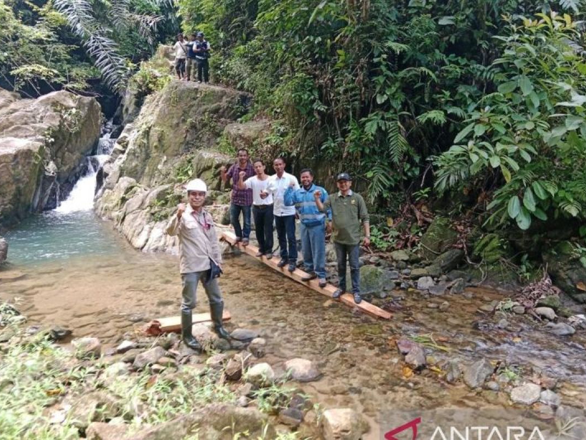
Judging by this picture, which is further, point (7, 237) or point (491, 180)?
point (7, 237)

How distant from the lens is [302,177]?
5954mm

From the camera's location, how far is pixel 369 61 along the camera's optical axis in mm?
7818

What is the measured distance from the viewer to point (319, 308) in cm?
588

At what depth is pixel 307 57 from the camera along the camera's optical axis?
8.80 meters

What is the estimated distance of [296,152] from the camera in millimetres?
9251

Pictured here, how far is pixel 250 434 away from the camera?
2996 mm

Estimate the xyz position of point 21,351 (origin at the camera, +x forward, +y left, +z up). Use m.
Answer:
(4.02, 2.86, -1.38)

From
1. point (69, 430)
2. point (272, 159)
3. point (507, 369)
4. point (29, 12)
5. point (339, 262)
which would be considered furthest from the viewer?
point (29, 12)

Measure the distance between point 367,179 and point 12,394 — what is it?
6.86 m

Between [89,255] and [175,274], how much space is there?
2826 mm

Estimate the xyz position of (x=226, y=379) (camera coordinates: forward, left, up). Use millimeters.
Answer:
(3929, 674, -1611)

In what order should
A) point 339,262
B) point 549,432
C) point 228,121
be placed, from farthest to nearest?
point 228,121 > point 339,262 > point 549,432

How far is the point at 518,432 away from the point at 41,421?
3.84m

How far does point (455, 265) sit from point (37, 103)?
52.0 feet

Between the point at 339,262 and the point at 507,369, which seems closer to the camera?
the point at 507,369

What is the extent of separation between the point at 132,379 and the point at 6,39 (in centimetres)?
2023

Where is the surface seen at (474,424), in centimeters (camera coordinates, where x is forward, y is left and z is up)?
(344, -156, -176)

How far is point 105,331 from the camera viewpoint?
518 cm

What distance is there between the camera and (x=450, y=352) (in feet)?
15.1

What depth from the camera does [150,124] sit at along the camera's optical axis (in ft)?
44.5

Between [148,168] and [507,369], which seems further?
[148,168]

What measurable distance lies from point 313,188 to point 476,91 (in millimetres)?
3793
